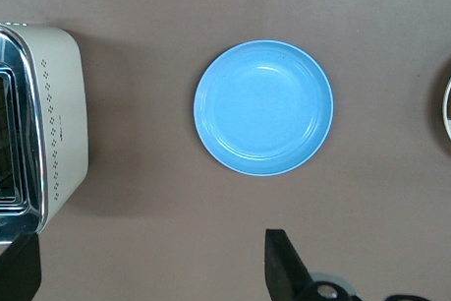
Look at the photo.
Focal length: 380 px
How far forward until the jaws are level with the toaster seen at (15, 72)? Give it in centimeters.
Something like 23.6 centimeters.

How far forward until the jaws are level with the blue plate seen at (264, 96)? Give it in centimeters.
Something like 39.8 centimeters.

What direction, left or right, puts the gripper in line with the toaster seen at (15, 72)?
Left!

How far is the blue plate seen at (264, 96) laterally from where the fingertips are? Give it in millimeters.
It comes to 135 millimeters right.

